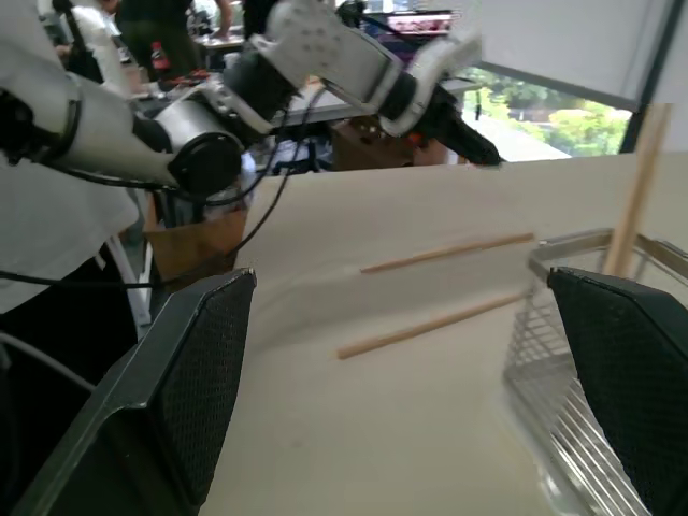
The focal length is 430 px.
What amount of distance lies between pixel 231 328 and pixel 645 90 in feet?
4.360

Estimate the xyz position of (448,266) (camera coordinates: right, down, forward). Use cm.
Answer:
(12.9, 1.2, 49.2)

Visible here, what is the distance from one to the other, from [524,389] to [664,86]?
1.071m

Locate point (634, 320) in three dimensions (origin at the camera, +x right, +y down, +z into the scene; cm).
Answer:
(5.1, 1.1, 7.2)

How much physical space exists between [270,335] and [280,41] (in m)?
0.262

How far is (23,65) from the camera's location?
0.266 meters

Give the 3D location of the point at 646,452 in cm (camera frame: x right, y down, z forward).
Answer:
(5.1, 3.3, 6.9)

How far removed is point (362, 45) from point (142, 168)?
0.209 meters

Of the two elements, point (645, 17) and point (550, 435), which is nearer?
point (550, 435)

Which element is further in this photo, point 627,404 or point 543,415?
point 543,415

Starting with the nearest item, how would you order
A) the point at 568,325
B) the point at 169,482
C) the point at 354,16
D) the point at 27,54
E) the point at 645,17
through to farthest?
1. the point at 169,482
2. the point at 568,325
3. the point at 27,54
4. the point at 354,16
5. the point at 645,17

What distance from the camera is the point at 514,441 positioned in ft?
1.008

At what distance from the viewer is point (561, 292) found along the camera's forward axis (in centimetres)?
9.8

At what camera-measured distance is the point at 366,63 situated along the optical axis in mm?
365

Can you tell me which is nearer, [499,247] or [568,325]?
[568,325]

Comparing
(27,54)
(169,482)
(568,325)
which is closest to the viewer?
(169,482)

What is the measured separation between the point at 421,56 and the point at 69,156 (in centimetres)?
31.5

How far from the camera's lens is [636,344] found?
7.1 centimetres

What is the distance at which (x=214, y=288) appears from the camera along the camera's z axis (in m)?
0.080

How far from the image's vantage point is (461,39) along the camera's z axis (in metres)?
0.404

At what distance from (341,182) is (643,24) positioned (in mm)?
929

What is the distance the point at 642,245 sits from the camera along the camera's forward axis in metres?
0.257

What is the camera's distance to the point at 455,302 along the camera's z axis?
43.8cm
